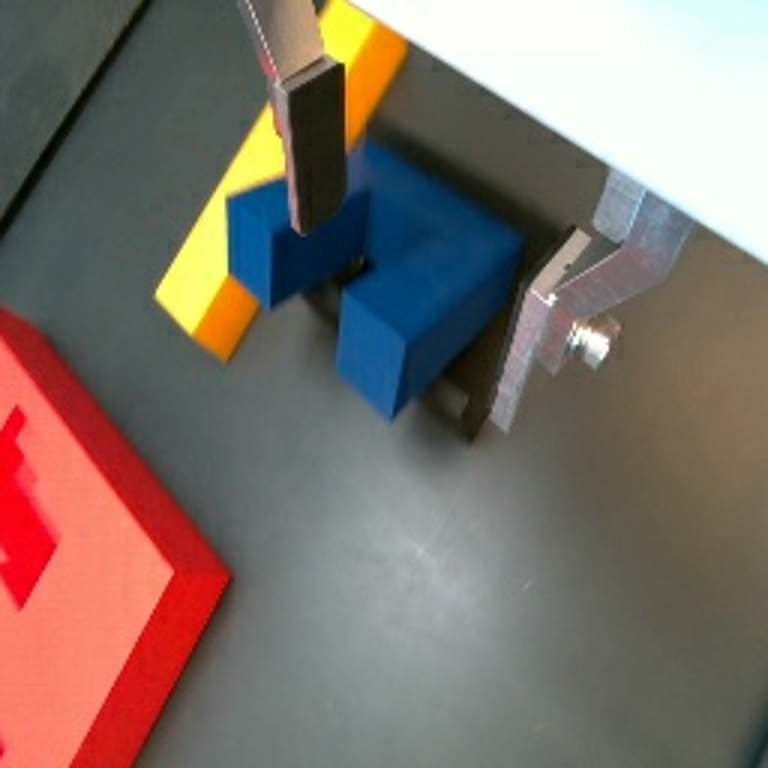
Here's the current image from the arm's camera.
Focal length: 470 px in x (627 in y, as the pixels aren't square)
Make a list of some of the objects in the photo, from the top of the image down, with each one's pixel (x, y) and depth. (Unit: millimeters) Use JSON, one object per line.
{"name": "yellow rectangular block", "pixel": [199, 292], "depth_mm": 269}
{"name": "red block", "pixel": [106, 586], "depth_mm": 222}

